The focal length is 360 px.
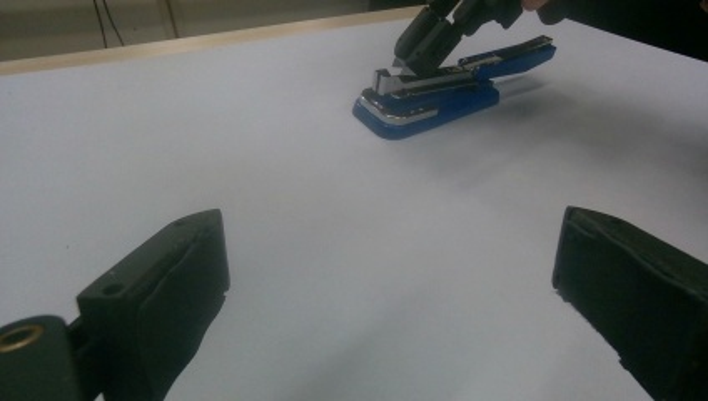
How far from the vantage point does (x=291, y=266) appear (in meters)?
0.19

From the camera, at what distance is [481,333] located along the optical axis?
0.17m

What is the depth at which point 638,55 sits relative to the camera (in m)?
0.45

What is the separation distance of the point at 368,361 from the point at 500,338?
0.06m

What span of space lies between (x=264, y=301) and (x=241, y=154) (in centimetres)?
11.8

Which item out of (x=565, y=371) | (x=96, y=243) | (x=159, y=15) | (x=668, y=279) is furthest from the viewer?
(x=159, y=15)

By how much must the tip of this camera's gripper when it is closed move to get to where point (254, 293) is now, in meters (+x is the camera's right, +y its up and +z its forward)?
(-0.057, -0.037, 0.060)

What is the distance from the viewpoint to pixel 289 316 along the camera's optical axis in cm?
16.6

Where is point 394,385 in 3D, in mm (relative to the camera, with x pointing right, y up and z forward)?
(16, -75, 147)

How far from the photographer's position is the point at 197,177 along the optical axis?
0.755 feet

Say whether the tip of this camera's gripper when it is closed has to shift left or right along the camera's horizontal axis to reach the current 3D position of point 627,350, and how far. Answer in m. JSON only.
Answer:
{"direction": "right", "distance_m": 0.046}

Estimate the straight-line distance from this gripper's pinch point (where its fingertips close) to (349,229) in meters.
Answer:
0.10

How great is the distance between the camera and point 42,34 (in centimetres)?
105.1

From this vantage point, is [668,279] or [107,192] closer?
[668,279]

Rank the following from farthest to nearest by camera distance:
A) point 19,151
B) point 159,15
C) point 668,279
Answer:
point 159,15, point 19,151, point 668,279

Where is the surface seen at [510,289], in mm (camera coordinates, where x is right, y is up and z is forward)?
(79, -45, 184)

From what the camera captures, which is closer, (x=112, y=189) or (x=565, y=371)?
(x=565, y=371)

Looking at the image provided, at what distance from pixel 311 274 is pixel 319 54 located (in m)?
0.28

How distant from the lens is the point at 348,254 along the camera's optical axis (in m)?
0.19

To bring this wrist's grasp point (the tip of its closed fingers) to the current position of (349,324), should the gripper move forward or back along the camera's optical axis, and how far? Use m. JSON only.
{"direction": "forward", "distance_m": 0.051}

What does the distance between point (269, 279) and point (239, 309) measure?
0.02 meters

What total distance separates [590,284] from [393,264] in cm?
11.6

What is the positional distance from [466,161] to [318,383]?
18.3cm

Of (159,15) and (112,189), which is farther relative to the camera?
(159,15)

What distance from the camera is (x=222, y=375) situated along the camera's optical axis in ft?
0.48

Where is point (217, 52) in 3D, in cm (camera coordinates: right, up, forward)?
(-14.0, 15.1, 36.9)

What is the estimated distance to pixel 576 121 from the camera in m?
0.32
